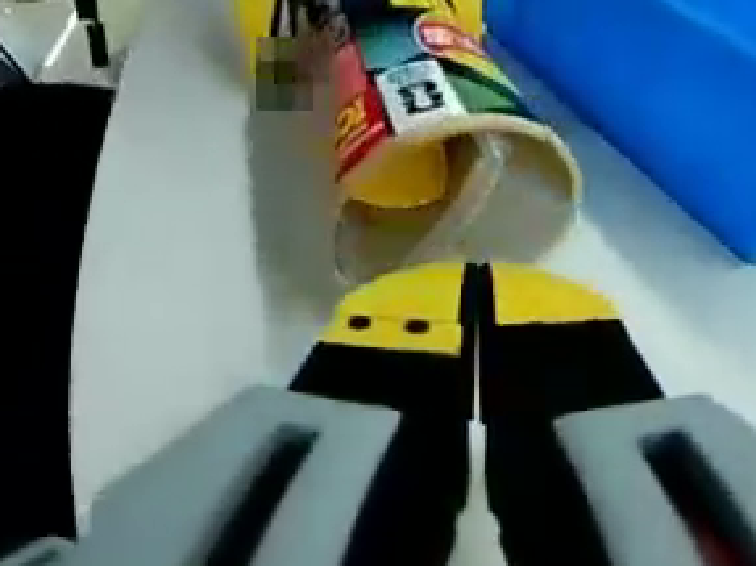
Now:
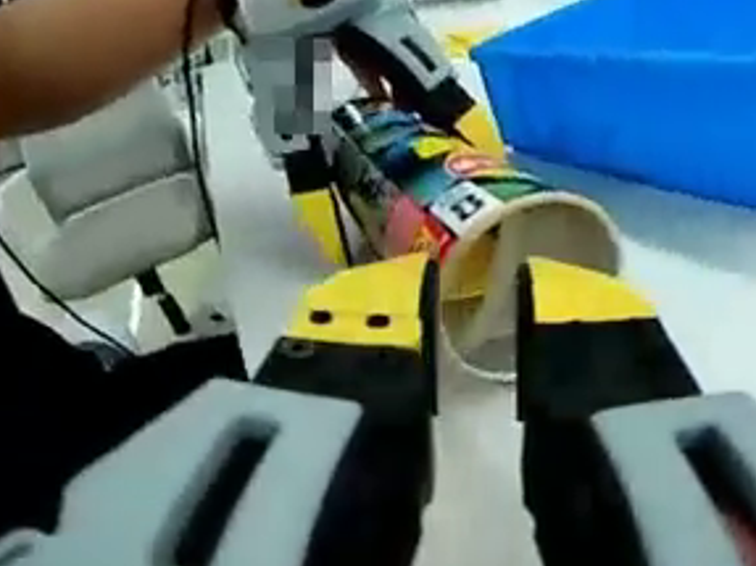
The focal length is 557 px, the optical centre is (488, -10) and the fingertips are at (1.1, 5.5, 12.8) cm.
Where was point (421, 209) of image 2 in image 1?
[366, 73]
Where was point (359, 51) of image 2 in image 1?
out of view
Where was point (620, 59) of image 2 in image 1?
out of view
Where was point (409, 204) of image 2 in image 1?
[355, 58]
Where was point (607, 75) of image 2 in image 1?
[623, 2]
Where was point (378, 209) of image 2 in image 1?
[318, 39]
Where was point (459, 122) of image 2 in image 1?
out of view
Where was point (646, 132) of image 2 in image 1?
[636, 83]
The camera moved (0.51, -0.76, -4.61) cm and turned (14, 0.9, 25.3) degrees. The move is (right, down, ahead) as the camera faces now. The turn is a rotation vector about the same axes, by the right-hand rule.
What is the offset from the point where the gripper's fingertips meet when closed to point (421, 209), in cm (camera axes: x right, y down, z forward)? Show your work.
In image 1: (366, 73)
Lens distortion: too large to triangulate
Estimated depth ~ 17.7 cm
Right of the camera ~ -2.3 cm
Down from the camera ~ 7.4 cm
From the fingertips = (right, down, depth) - fingertips = (-2.3, 7.4, 17.7) - (1.1, 5.5, 12.8) = (-3.4, 1.9, 4.9) cm
Between the fingers? no
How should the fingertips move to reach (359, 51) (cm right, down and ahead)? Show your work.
In image 1: out of view, so can't triangulate
Estimated depth ~ 31.8 cm
Right of the camera ~ -7.6 cm
Down from the camera ~ 3.6 cm
From the fingertips = (right, down, depth) - fingertips = (-7.6, 3.6, 31.8) - (1.1, 5.5, 12.8) = (-8.7, -1.9, 19.0) cm
Between the fingers? no
